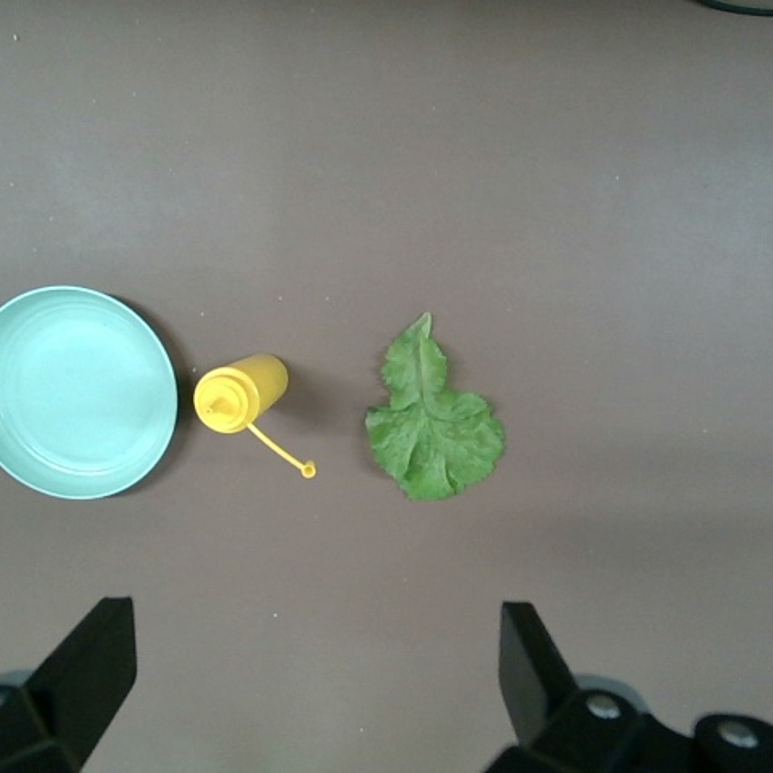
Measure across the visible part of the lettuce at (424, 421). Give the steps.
Physical size ≈ 14.3 cm
Endpoints: (384, 358), (467, 487)
Size in pixels = √((467 - 384)² + (487 - 358)²) = 153 px
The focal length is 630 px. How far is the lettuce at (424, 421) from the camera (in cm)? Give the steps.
Distance from the camera = focal length · physical size / size in pixels = 630 · 14.3 / 153 = 58.9 cm
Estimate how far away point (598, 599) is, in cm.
60.4
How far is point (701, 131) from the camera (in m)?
0.536
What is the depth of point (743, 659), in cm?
60.7
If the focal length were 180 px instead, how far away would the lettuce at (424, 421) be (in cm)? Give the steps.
Distance from the camera = focal length · physical size / size in pixels = 180 · 14.3 / 153 = 16.8 cm
